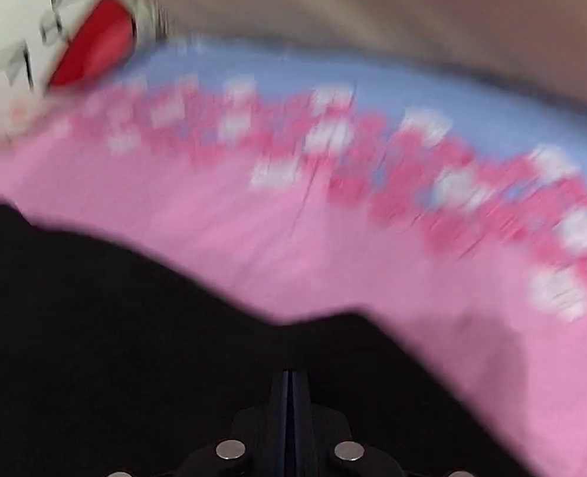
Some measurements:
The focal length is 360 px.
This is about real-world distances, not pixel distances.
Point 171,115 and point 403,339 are 33 cm apart.
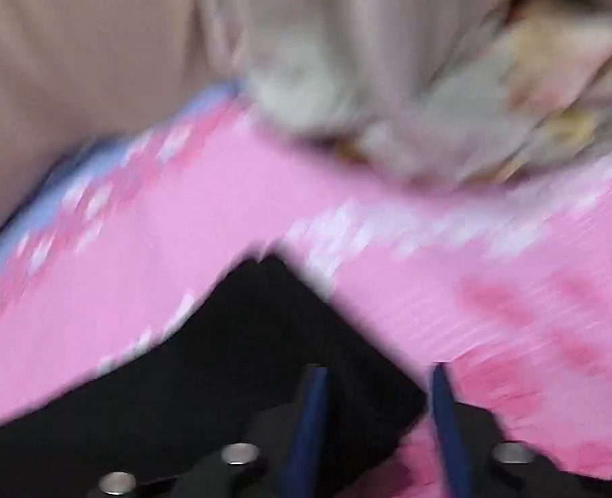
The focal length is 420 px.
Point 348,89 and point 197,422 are 25 cm apart.
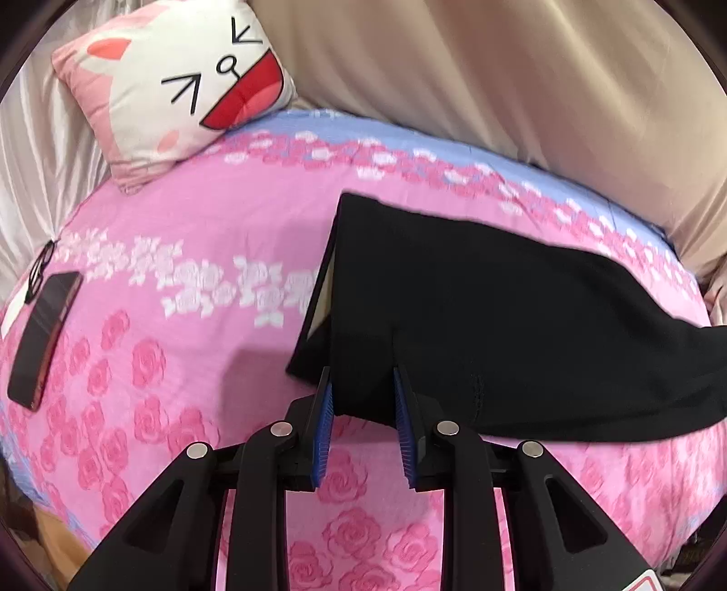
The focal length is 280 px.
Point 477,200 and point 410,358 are 28 cm apart.
